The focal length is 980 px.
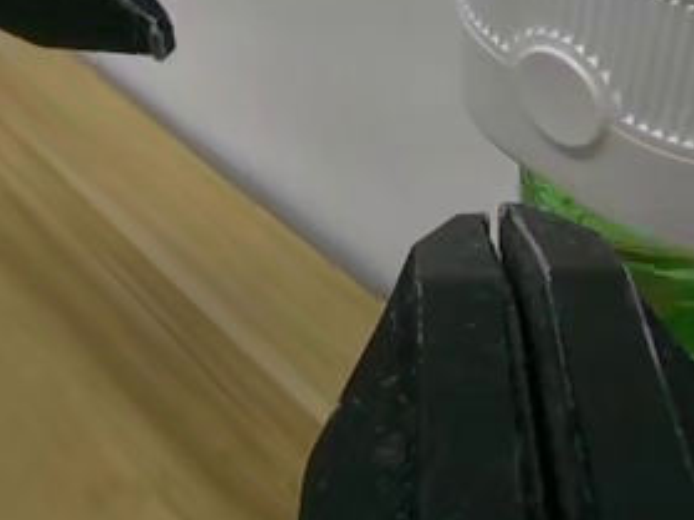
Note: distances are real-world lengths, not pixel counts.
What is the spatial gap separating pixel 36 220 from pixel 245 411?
160 millimetres

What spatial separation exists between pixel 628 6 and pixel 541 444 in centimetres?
5.4

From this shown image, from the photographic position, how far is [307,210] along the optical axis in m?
0.434

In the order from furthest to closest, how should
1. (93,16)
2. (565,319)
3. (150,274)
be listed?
1. (150,274)
2. (93,16)
3. (565,319)

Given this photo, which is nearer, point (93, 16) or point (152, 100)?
point (93, 16)

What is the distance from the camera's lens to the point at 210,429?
380 mm

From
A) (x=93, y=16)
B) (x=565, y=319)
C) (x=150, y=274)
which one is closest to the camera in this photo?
(x=565, y=319)

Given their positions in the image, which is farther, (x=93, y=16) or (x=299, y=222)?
(x=299, y=222)

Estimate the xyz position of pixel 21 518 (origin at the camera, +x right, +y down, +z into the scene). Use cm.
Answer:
(-11.5, 9.1, 36.7)

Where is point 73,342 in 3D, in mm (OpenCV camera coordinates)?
(-113, 33, 418)

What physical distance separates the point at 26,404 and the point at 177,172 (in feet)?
0.439

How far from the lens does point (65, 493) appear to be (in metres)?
0.371

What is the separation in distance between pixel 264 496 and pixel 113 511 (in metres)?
0.054

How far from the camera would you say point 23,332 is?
0.426 m

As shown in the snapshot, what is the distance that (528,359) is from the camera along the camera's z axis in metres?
0.073

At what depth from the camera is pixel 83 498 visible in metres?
0.369

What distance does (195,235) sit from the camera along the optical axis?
451 millimetres

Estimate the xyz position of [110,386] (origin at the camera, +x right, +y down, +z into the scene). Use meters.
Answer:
(-0.093, 0.049, 0.400)

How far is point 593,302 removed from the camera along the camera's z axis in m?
0.074

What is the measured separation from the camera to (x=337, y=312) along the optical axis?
1.338 ft

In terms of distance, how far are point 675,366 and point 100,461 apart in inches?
13.12

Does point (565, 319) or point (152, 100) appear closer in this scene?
point (565, 319)
